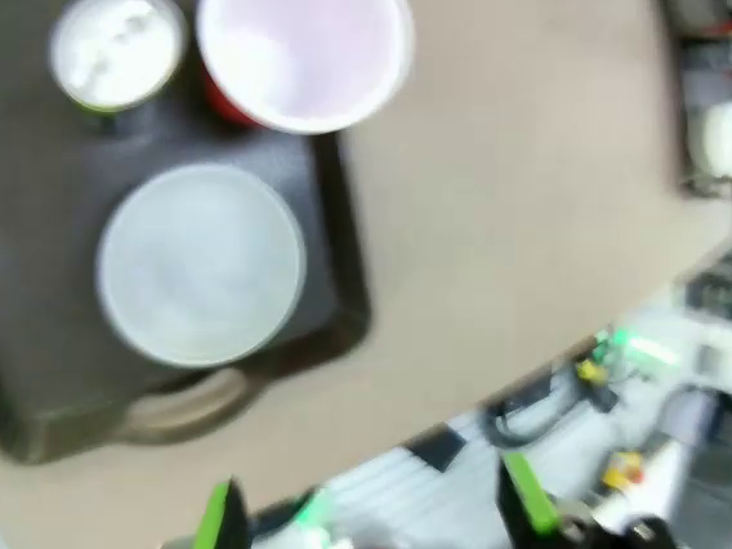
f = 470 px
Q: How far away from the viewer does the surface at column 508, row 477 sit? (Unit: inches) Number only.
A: 5.1
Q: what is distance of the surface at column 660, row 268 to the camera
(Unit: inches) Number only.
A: 22.8
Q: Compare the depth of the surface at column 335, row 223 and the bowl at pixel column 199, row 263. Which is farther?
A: surface at column 335, row 223
